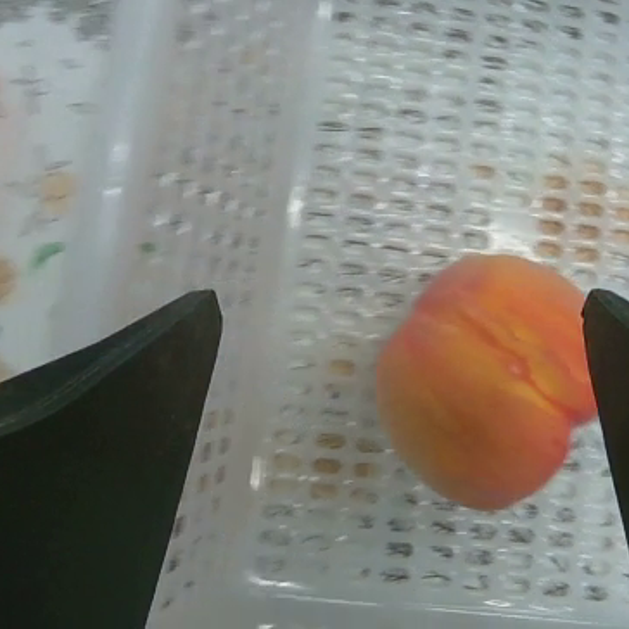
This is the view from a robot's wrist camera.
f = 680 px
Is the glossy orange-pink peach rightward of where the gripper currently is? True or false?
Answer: True.
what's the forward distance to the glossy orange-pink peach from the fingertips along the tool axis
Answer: Roughly 11 millimetres ahead of the tips.
